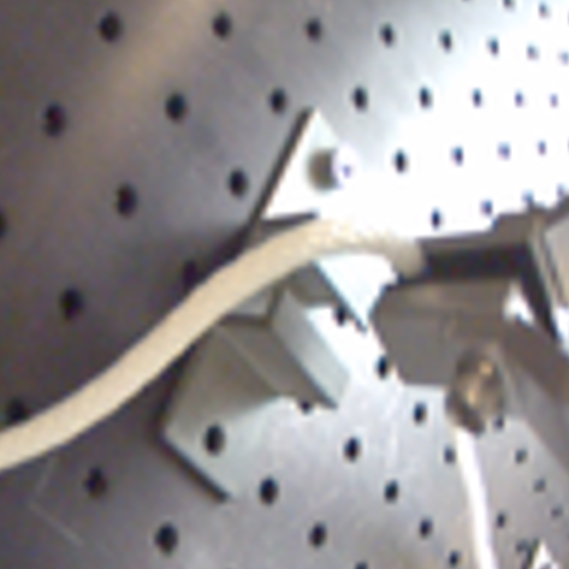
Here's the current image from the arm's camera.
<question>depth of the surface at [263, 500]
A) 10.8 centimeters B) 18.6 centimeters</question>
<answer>B) 18.6 centimeters</answer>
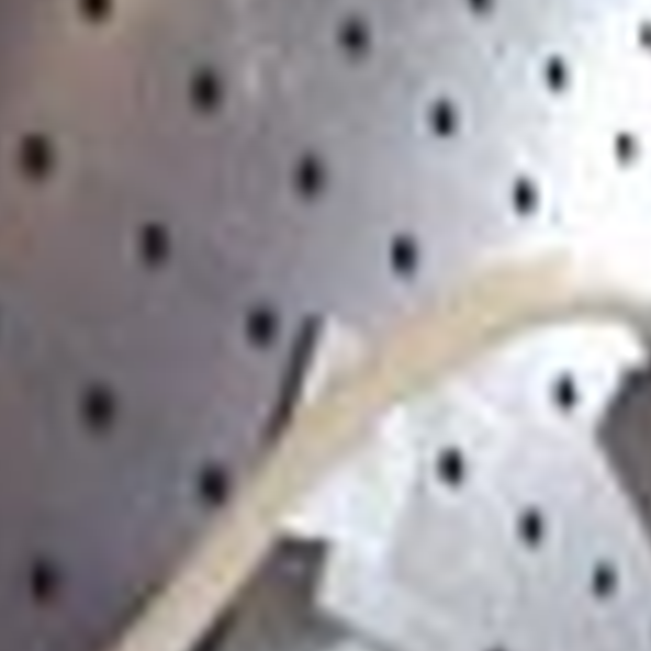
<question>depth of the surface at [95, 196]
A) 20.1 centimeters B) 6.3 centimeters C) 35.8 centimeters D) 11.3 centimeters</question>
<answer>A) 20.1 centimeters</answer>
